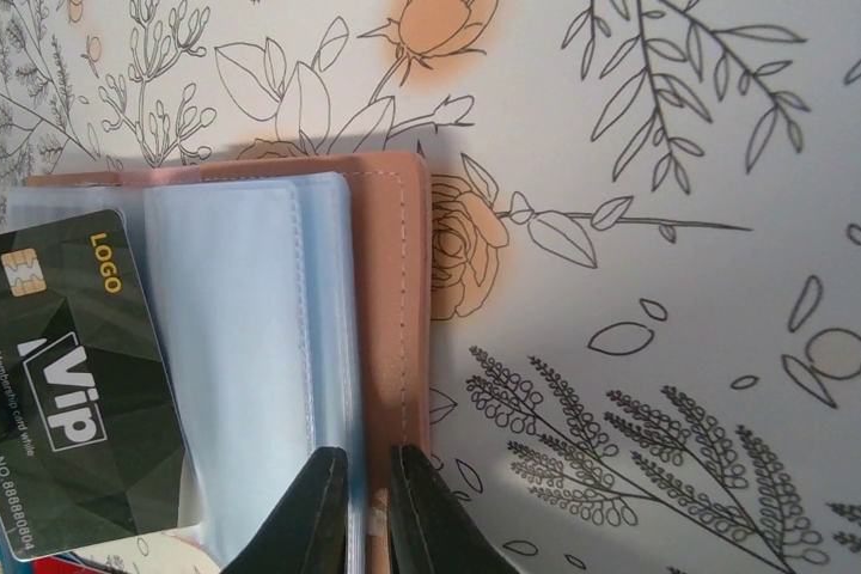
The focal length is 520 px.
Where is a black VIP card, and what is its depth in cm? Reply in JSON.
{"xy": [29, 298], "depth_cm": 12.6}
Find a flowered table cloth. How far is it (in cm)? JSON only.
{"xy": [639, 130], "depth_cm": 7.0}
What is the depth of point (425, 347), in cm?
9.1
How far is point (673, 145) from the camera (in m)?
0.068
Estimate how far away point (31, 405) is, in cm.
12.9
